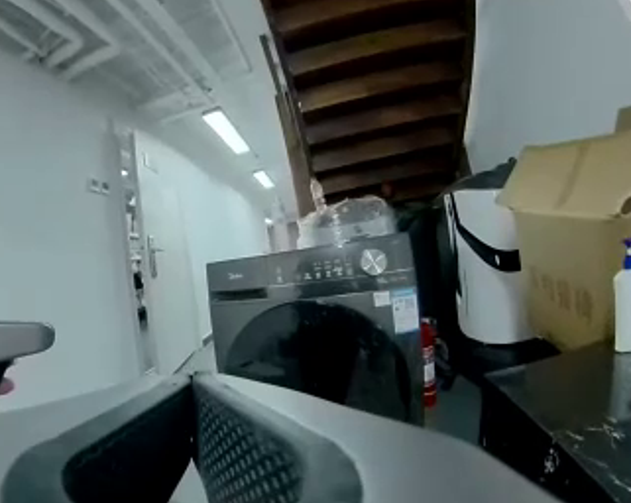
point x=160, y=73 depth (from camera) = 189.7 centimeters.
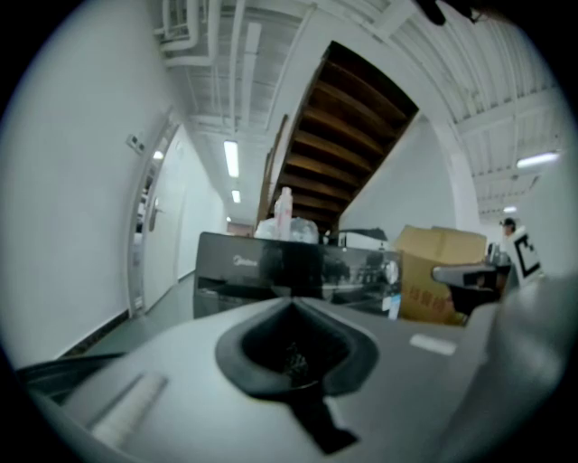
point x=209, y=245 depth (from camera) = 25.0 centimeters.
